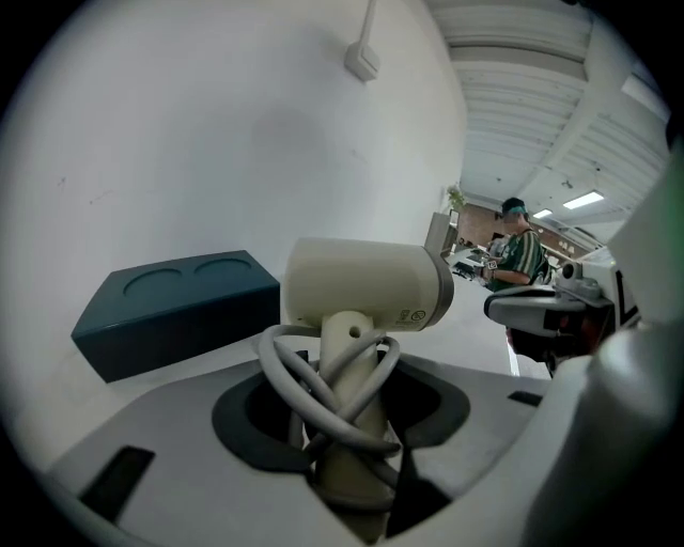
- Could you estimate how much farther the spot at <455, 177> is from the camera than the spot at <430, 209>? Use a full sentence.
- The spot at <455, 177> sits deeper in the scene than the spot at <430, 209>, by 38.7 centimetres.
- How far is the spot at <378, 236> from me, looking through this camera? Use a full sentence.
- The z-distance from the camera to the spot at <378, 236> is 61.0 centimetres.
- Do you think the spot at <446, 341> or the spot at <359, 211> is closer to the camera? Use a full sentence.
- Comparing the spot at <446, 341> with the spot at <359, 211>, the nearer to the camera is the spot at <446, 341>.
